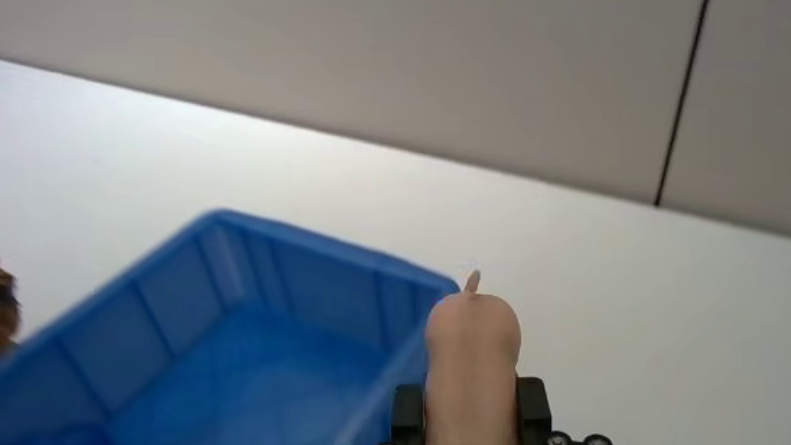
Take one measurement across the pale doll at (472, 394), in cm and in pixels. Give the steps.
True span ~ 2.6 cm
Edges: (426, 396), (516, 394)
Span in the image = sqrt((516 - 426)**2 + (396 - 394)**2) = 90 px
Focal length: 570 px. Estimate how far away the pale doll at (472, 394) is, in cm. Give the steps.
Distance = focal length * true span / span in the image = 570 * 2.6 / 90 = 16.5 cm
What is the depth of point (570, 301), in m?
0.392
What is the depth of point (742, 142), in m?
0.421
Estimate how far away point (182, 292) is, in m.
0.344
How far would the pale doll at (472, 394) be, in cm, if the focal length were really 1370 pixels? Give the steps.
Distance = focal length * true span / span in the image = 1370 * 2.6 / 90 = 39.6 cm
